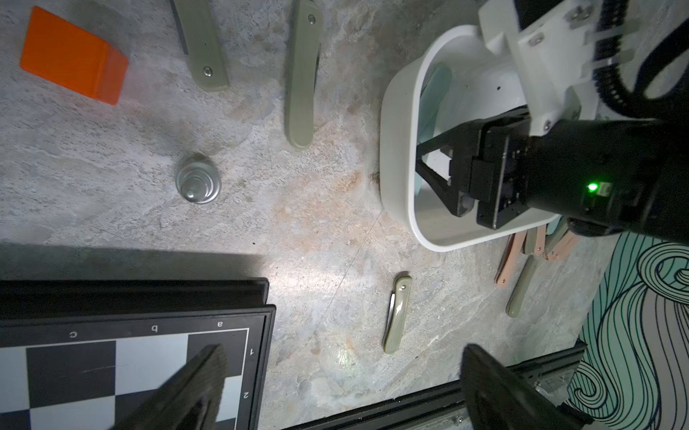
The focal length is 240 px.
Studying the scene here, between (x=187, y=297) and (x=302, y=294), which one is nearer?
(x=187, y=297)

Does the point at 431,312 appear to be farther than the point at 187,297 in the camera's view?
Yes

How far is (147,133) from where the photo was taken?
16.3cm

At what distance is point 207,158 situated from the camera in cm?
18.1

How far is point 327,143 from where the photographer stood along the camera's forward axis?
0.709 feet

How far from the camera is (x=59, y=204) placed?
15.4cm

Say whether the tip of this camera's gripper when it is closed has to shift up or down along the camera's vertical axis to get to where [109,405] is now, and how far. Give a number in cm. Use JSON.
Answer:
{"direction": "down", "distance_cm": 6.5}

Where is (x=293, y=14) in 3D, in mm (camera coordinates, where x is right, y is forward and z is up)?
(-35, 181, 144)

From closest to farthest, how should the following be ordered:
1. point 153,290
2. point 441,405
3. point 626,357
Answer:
point 153,290, point 441,405, point 626,357

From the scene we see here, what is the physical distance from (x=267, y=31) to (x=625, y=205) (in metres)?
0.249

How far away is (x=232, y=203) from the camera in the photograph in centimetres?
19.6

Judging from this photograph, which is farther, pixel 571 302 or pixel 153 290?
pixel 571 302

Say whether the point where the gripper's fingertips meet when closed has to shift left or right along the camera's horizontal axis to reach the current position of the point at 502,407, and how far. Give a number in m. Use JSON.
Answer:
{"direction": "right", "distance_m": 0.047}

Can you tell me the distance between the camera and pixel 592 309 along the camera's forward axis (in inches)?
23.43

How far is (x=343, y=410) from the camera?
0.310 metres

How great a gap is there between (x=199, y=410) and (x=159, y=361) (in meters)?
0.119

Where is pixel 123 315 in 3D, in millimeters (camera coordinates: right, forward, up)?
(-133, 148, -55)

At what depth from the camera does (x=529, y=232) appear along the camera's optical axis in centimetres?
36.3

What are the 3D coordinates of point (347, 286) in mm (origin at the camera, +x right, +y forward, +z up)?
(8, 264, -69)

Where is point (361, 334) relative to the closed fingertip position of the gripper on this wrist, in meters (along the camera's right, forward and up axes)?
(0.026, 0.194, -0.079)

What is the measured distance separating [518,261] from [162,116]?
0.481 metres

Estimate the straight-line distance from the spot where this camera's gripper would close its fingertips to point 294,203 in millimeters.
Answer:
143

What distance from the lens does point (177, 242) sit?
0.187 metres

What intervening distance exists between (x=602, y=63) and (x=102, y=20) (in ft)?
0.962

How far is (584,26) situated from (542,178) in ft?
0.269

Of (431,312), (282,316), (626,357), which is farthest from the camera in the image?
(626,357)

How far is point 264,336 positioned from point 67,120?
0.603ft
